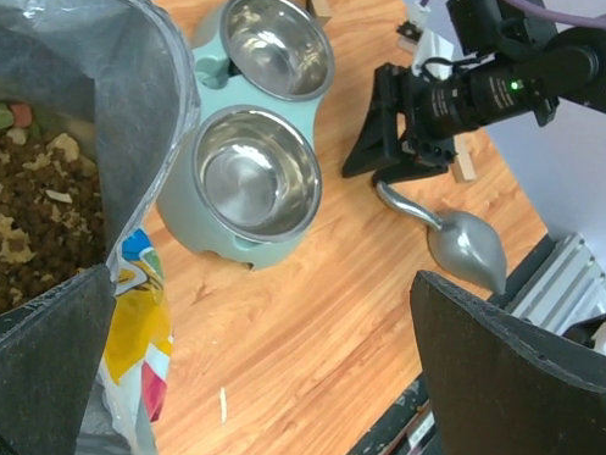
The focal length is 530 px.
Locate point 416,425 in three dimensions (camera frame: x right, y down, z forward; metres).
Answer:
(0.118, 0.207, 0.564)

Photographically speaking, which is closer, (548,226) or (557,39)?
(557,39)

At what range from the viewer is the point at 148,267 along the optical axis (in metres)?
0.293

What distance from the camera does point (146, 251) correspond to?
0.314 metres

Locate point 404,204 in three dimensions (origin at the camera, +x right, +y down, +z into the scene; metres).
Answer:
(0.116, -0.027, 0.619)

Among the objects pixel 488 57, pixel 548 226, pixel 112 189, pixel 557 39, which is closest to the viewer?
pixel 112 189

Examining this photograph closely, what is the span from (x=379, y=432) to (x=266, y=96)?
1.157 ft

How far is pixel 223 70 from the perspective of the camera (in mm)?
506

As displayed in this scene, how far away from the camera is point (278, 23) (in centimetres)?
57.0

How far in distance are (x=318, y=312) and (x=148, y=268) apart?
0.902 feet

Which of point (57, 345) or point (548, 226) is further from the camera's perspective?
point (548, 226)

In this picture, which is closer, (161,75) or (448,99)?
(161,75)

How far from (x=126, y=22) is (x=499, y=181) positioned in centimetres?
66.7

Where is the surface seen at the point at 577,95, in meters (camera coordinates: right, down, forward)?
(0.213, -0.103, 0.423)

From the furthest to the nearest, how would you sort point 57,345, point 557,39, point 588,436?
point 557,39 → point 57,345 → point 588,436

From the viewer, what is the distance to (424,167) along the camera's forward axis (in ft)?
1.836

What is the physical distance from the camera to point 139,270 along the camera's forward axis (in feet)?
0.904

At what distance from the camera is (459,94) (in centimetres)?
49.3

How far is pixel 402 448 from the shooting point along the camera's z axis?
0.544m

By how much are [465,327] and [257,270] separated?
402 mm

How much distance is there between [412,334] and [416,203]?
0.152m

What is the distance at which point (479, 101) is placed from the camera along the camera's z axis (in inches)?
18.88

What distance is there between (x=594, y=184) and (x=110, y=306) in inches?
30.93
